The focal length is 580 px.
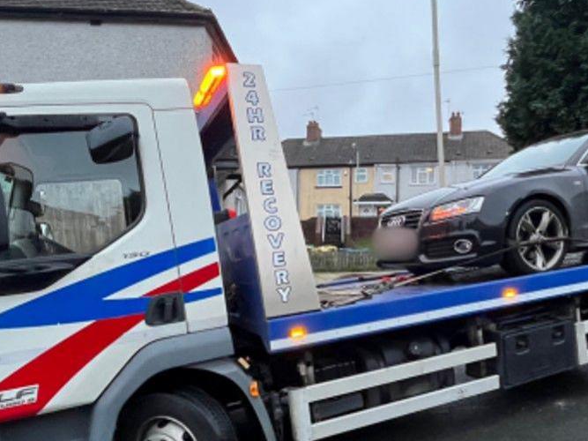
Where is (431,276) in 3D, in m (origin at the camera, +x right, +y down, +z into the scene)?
(1.17, 0.48, 4.86)

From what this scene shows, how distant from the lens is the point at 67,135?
10.8 ft

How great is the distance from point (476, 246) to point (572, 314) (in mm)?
1132

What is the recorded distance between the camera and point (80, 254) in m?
3.28

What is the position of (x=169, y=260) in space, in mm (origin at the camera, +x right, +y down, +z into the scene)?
(-703, 229, 3389)

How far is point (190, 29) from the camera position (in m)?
15.7

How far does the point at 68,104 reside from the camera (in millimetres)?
3279

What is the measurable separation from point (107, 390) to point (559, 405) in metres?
3.70

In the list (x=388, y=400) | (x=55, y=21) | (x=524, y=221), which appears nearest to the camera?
(x=388, y=400)

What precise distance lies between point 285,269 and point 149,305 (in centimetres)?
81

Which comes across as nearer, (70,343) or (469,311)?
(70,343)

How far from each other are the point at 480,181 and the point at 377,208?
32.6 m

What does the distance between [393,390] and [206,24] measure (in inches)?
540

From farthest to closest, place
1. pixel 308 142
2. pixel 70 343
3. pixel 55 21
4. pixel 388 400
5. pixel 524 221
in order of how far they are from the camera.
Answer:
1. pixel 308 142
2. pixel 55 21
3. pixel 524 221
4. pixel 388 400
5. pixel 70 343

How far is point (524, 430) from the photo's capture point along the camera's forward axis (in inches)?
171

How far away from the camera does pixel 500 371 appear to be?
4339mm

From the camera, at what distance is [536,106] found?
9949mm

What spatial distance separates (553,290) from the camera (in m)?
4.48

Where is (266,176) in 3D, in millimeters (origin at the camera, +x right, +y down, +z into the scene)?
(-162, -264, 3562)

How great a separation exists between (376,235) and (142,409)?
108 inches

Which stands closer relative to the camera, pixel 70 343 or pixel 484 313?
pixel 70 343

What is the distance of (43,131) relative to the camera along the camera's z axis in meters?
3.24

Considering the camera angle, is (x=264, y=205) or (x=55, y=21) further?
(x=55, y=21)
